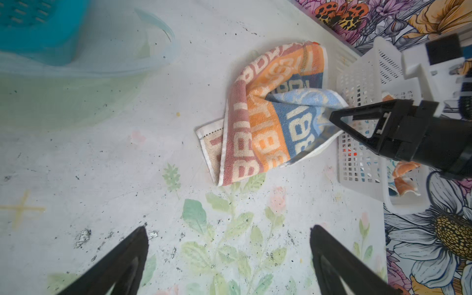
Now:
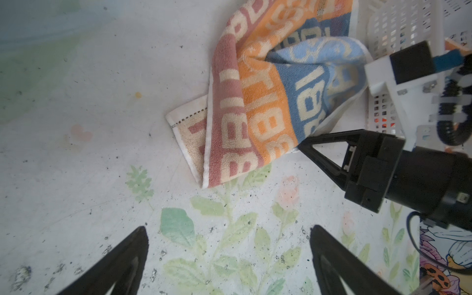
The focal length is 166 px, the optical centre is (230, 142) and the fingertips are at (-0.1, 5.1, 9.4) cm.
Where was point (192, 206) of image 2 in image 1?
[206, 200]
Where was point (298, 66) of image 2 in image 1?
[287, 106]
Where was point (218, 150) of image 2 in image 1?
[231, 157]
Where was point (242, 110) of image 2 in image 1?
[249, 130]
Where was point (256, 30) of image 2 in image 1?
[258, 78]
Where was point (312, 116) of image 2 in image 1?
[301, 138]
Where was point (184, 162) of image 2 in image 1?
[204, 165]
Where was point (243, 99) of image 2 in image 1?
[249, 123]
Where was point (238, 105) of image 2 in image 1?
[246, 127]
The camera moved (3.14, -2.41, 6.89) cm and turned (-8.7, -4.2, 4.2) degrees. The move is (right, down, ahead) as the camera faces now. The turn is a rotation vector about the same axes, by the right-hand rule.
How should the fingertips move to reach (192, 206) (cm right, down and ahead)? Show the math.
Match in image 1: (206, 200)
Lens distortion: small
Without the rotation = (206, 200) rotated by (8.7, 4.2, -4.2) degrees = (222, 174)
Parallax in y = 174 − 206 = -32 px
Pixels from centre = 174 − 142 = 32 px
Depth = (focal length × move down − pixels from centre × move ahead) / parallax = (166 × (-2.41) − 32 × 6.89) / (-32) = (-400.06 − 220.48) / (-32) = -620.54 / (-32) = 19.4 cm
Right of the camera ≈ -4.4 cm
Down from the camera ≈ 7.0 cm
From the fingertips = (right, down, depth) − fingertips = (-4.4, 7.0, 19.4) − (-0.1, 5.1, 9.4) = (-4.3, 1.9, 10.0) cm
Between the fingers? no
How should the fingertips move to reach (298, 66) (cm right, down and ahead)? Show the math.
Match in image 1: (287, 106)
Lens distortion: small
Without the rotation = (287, 106) rotated by (8.7, 4.2, -4.2) degrees = (300, 72)
Parallax in y = 72 − 66 = 6 px, too small to triangulate
Depth by eye ≈ 20.3 cm
Right of the camera ≈ 8.3 cm
Down from the camera ≈ -8.6 cm
From the fingertips = (right, down, depth) − fingertips = (8.3, -8.6, 20.3) − (-0.1, 5.1, 9.4) = (8.4, -13.7, 10.9) cm
Between the fingers? no
